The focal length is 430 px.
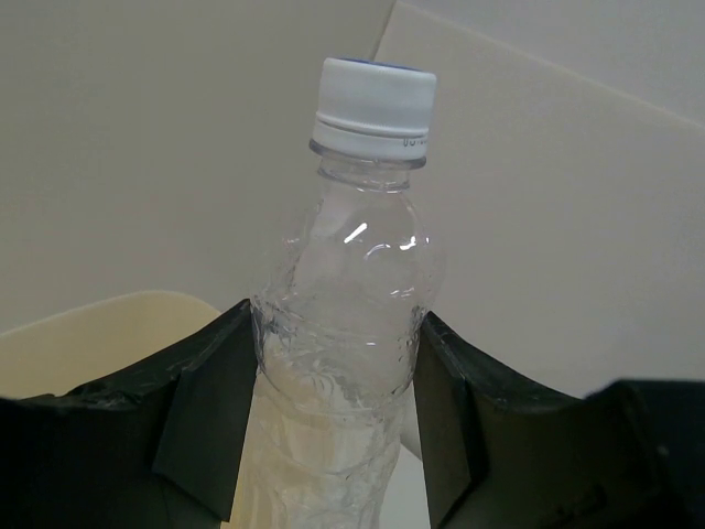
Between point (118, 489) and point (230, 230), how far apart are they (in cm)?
53.0

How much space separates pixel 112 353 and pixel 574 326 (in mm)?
481

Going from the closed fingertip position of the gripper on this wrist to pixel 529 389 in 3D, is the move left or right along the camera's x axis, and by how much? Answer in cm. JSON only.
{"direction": "right", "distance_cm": 3.8}

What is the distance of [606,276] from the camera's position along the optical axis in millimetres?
480

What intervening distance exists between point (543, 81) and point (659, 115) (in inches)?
4.79

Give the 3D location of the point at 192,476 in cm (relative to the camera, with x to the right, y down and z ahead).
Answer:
(-3.3, 4.3, 8.8)

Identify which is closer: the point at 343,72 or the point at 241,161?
the point at 343,72

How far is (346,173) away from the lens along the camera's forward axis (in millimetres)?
125

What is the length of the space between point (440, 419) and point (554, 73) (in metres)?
0.495

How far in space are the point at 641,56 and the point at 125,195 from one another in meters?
0.531

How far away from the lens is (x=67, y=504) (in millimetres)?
56

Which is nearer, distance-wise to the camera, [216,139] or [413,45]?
[216,139]

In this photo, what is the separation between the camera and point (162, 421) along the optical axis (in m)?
0.075

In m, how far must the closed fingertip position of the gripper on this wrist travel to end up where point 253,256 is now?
0.514

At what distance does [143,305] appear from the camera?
33.4cm

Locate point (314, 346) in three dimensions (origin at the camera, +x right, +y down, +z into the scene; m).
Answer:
(-0.012, 0.025, 0.138)

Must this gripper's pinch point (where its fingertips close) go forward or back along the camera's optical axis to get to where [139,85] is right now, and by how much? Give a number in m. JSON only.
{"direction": "forward", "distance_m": 0.220}

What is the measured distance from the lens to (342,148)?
0.120 m

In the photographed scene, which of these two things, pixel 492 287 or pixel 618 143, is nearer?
pixel 618 143

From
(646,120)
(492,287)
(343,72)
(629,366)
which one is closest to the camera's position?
(343,72)

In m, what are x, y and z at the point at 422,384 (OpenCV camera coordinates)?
(0.021, 0.034, 0.127)

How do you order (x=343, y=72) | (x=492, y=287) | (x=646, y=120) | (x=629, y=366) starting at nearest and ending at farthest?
1. (x=343, y=72)
2. (x=646, y=120)
3. (x=629, y=366)
4. (x=492, y=287)

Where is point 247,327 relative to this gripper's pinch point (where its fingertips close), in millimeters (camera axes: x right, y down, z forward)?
(-26, 1, -17)

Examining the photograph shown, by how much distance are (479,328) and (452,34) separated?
1.236 ft

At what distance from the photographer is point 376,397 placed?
14.4 cm

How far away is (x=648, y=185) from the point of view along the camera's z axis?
0.443 metres

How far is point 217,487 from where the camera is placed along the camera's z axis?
4.13 inches
